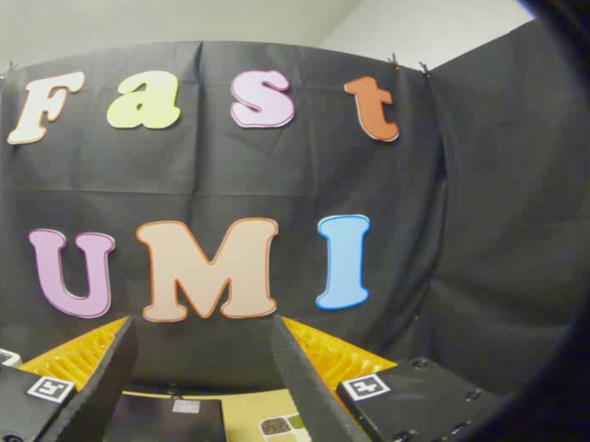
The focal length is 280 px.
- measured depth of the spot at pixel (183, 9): 137.5 cm
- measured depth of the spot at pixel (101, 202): 61.5 cm
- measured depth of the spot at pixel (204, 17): 152.9 cm
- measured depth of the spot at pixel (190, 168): 69.5 cm
